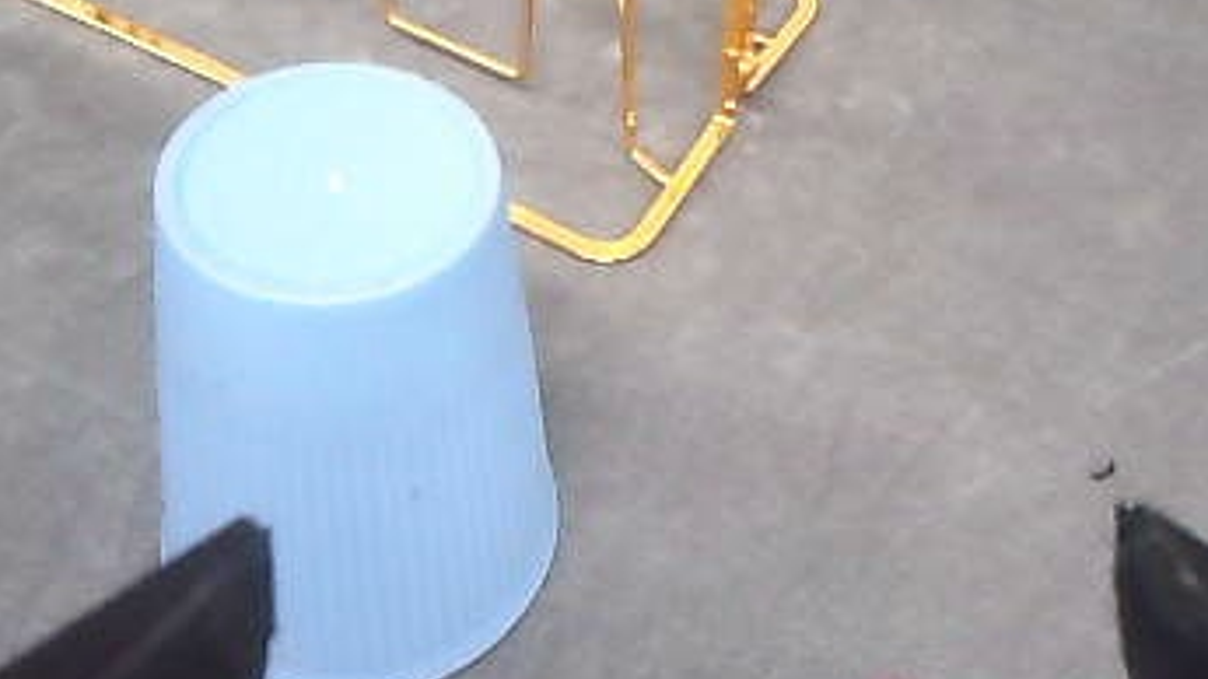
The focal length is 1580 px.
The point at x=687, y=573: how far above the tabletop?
0.000 m
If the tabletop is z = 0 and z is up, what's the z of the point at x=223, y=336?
0.097 m
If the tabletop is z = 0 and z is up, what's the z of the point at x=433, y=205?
0.109 m
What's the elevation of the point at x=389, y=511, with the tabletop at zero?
0.058 m
